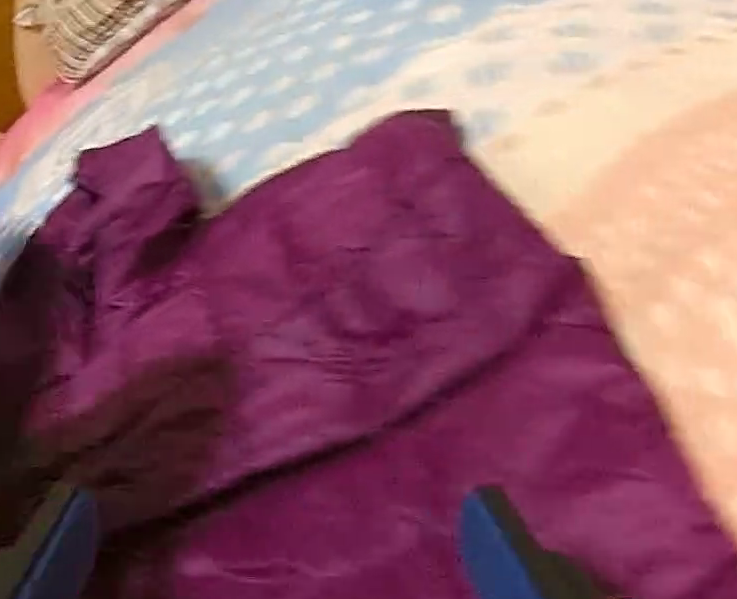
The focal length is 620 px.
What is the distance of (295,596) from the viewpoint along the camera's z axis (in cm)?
18.6

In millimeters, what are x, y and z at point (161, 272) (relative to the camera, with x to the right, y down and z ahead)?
(-131, -18, 372)

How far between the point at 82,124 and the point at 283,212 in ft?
2.253

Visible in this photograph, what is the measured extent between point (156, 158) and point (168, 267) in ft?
0.311

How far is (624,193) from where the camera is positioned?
0.226m

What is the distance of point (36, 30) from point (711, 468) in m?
1.680

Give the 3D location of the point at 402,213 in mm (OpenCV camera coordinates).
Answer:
(16, -39, 276)

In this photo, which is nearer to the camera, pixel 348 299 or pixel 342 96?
pixel 348 299

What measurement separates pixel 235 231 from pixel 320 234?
73 mm

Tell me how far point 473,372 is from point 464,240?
61 millimetres

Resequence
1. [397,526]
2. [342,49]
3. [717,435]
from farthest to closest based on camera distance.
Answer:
[342,49] → [397,526] → [717,435]

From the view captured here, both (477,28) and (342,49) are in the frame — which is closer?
(477,28)

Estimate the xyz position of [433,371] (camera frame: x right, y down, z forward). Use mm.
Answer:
(24, 26, 221)

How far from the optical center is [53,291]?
15.73 inches

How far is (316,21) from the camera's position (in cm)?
55.4

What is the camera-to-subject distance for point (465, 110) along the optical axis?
0.312 metres

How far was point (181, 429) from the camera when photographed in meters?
0.259

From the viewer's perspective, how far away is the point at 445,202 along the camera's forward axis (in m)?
0.263

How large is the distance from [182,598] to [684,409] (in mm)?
186

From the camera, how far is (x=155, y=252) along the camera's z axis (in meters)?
0.381

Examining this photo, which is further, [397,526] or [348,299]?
[348,299]

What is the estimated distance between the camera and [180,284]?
35.2 cm

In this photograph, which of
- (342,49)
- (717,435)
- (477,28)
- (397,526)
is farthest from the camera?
(342,49)
